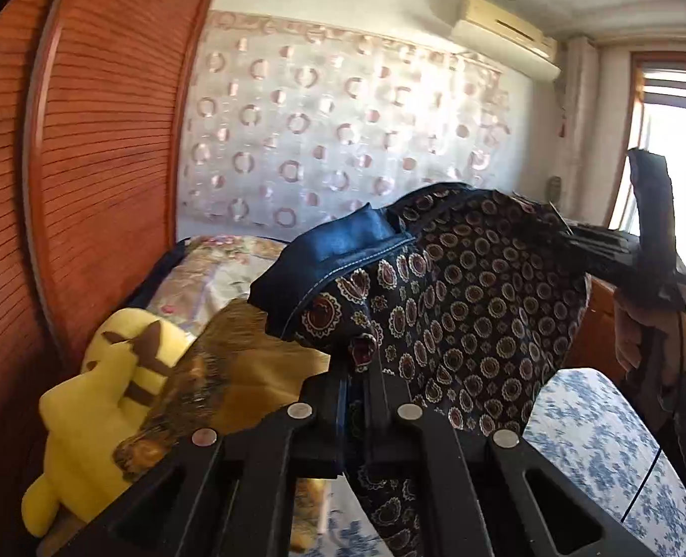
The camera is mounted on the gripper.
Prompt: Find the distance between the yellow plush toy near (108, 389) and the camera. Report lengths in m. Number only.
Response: 0.290

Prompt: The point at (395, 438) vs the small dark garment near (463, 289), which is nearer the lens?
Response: point at (395, 438)

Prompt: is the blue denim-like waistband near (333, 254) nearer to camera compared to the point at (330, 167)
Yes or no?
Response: yes

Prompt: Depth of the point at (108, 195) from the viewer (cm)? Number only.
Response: 58.3

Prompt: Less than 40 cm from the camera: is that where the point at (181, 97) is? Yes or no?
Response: no

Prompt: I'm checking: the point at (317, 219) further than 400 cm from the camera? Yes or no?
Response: no

